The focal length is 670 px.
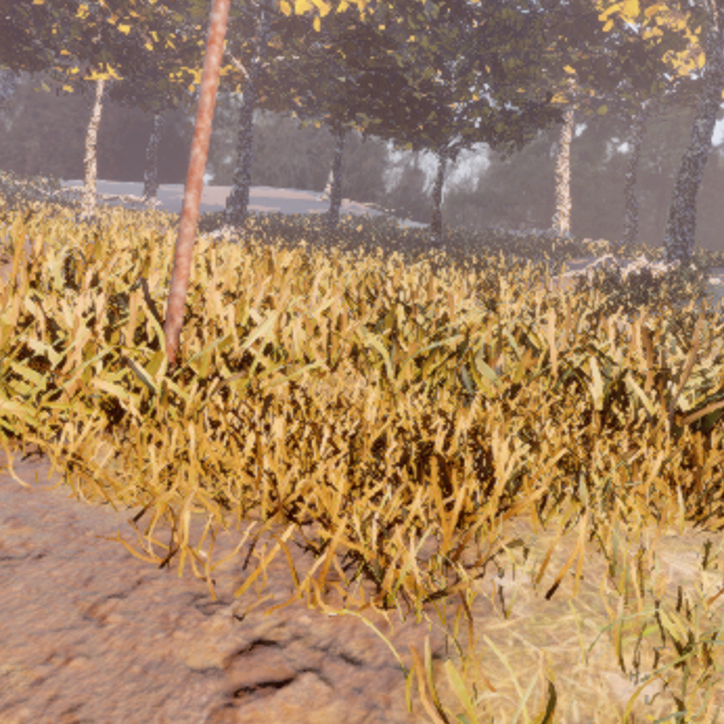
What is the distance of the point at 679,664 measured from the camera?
3178 millimetres

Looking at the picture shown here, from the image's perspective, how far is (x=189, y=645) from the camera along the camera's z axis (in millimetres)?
3432

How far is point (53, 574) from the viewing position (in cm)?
392

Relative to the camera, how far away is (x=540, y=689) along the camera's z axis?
122 inches

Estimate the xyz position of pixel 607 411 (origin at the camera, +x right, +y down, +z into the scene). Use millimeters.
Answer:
(2458, 440, 6667)

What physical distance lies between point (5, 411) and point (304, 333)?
10.1 feet

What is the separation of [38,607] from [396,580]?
5.77 feet

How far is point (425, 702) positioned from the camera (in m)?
2.87

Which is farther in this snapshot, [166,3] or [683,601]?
[166,3]

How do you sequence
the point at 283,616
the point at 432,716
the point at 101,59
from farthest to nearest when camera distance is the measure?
1. the point at 101,59
2. the point at 283,616
3. the point at 432,716

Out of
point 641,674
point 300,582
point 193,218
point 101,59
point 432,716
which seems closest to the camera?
point 432,716

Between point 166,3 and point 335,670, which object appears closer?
point 335,670

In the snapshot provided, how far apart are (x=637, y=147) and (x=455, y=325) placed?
46.2 m

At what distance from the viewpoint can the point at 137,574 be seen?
3963mm

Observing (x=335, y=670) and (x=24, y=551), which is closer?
(x=335, y=670)

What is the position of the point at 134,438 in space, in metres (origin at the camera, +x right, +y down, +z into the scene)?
(-1.62, 0.49, 5.14)

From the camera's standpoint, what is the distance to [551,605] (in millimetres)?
3669

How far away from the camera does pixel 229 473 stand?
510cm

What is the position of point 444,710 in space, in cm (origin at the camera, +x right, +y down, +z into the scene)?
(34, 131, 286)

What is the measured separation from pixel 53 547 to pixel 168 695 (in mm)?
1443

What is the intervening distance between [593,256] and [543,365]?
134 ft

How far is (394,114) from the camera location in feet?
114

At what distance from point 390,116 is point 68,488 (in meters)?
33.5
